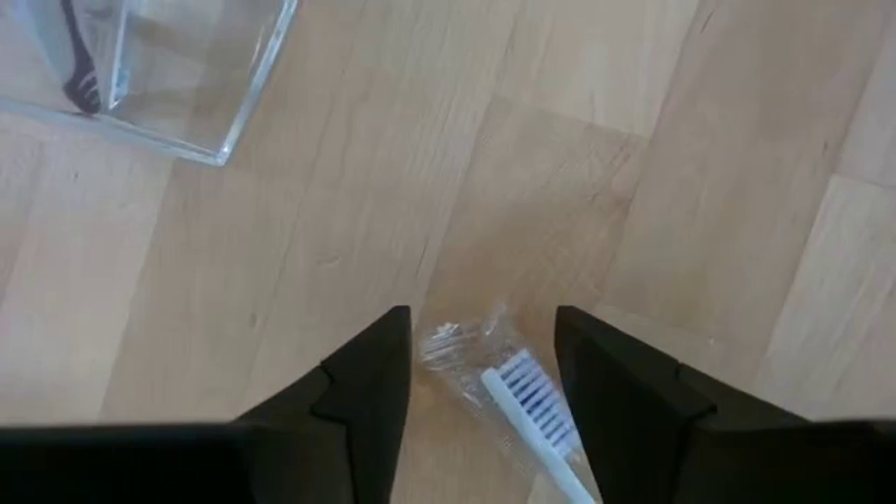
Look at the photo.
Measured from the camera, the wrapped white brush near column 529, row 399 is 5 inches away.
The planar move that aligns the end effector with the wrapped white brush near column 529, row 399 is 0 inches to the right and 1 inch down.
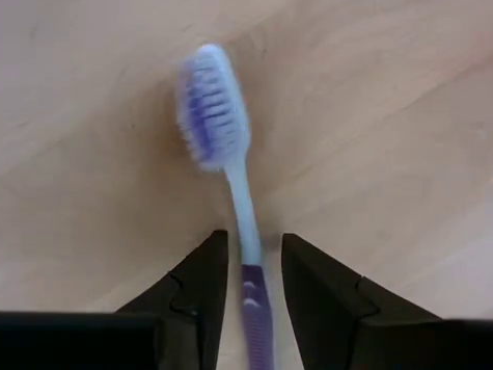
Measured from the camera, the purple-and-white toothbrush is 3 inches away.
